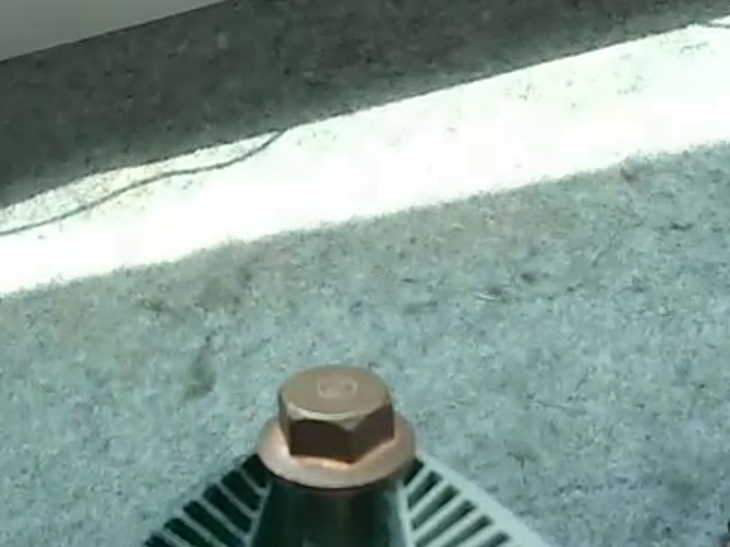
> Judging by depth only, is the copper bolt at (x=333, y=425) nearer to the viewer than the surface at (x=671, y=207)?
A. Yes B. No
A. Yes
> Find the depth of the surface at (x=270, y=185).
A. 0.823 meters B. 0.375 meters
B. 0.375 meters
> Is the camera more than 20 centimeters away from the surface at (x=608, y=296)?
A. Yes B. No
A. Yes
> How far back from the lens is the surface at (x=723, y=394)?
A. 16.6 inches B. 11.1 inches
B. 11.1 inches
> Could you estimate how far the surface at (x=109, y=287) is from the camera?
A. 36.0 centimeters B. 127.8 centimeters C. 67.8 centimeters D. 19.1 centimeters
A. 36.0 centimeters
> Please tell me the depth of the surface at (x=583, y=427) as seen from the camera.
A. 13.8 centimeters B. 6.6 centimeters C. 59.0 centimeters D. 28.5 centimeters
D. 28.5 centimeters
